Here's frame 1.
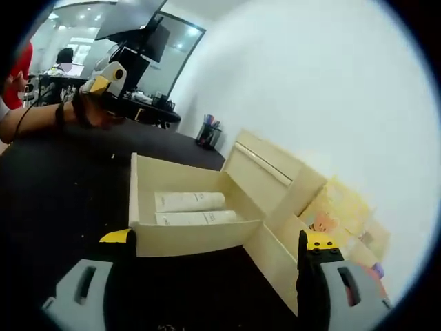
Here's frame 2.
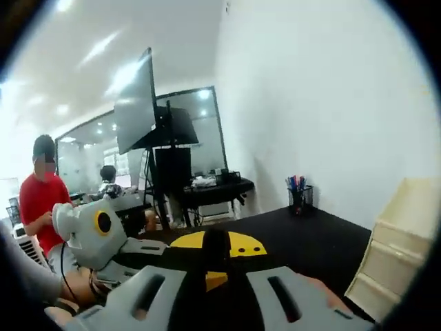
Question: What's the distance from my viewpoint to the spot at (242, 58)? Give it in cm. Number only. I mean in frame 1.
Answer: 67.9

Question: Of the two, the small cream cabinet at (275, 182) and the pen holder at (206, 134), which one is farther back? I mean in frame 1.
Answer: pen holder

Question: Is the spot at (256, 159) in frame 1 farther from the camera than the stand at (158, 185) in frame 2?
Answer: no

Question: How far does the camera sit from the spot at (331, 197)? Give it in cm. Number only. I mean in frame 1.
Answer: 20.4

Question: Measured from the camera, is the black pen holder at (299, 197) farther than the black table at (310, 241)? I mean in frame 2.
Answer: yes

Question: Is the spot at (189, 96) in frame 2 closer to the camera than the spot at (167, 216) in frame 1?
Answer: no

